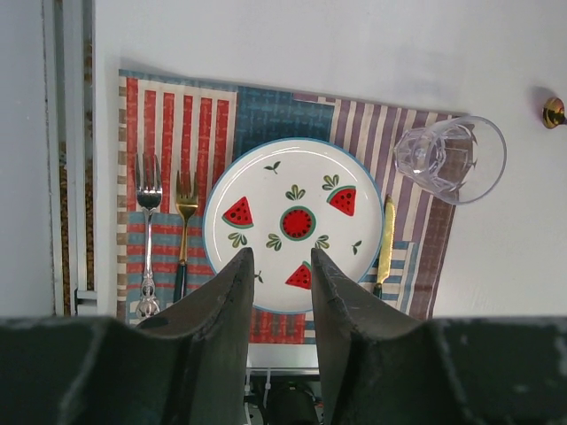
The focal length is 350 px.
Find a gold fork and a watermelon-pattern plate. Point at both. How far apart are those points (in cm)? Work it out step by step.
Gold fork: at (186, 197), depth ≈ 37.6 cm
Watermelon-pattern plate: at (294, 197), depth ≈ 39.1 cm
Gap across the image ≈ 11.8 cm
Depth gap = 39.1 - 37.6 = 1.5 cm
Total distance = sqrt(gap across the image^2 + depth gap^2) = sqrt(11.8^2 + 1.5^2) = 11.9 cm
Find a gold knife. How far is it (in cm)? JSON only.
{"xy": [384, 258], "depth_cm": 43.1}
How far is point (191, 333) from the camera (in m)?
0.060
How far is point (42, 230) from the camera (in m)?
0.406
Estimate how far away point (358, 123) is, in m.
0.387
